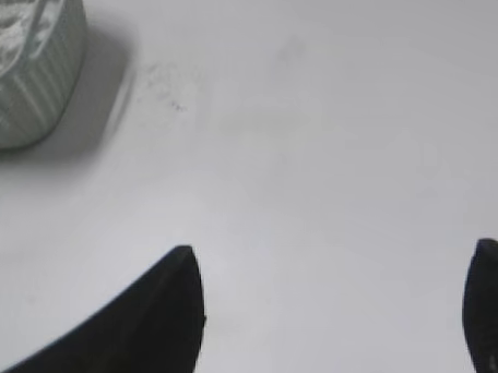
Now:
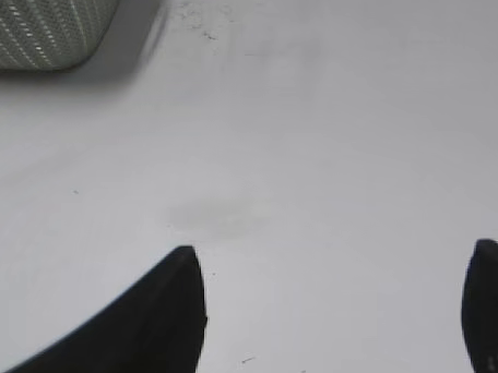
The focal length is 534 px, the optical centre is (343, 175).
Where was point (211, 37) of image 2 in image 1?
[179, 107]
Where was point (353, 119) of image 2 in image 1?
[325, 202]
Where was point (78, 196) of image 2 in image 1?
[41, 295]
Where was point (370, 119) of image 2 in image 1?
[343, 201]
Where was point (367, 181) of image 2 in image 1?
[338, 273]
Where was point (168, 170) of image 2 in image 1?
[135, 264]
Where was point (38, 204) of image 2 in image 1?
[1, 305]
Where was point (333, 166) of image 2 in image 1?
[304, 256]
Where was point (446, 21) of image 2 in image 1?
[421, 87]
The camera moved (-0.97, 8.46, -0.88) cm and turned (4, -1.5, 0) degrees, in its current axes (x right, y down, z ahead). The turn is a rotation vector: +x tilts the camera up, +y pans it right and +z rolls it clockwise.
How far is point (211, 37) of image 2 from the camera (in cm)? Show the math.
In image 1: (179, 107)
Lens distortion: small
With the camera's turn undone = (179, 107) rotated by (-4, 1.5, 0) degrees = (195, 145)
Disparity in y = 145 - 37 = 108 px
Pixels from centre = 145 - 175 = -30 px
Depth = (focal length * move down - pixels from centre * move ahead) / disparity = (534 * 8.46 - (-30) * (-0.88)) / 108 = (4517.64 - 26.4) / 108 = 4491.24 / 108 = 41.6 cm
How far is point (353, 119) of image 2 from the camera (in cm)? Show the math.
In image 1: (325, 202)
Lens distortion: small
With the camera's turn undone = (325, 202) rotated by (-4, 1.5, 0) degrees = (339, 240)
Disparity in y = 240 - 119 = 121 px
Pixels from centre = 240 - 175 = 65 px
Depth = (focal length * move down - pixels from centre * move ahead) / disparity = (534 * 8.46 - 65 * (-0.88)) / 121 = (4517.64 - (-57.2)) / 121 = 4574.84 / 121 = 37.8 cm
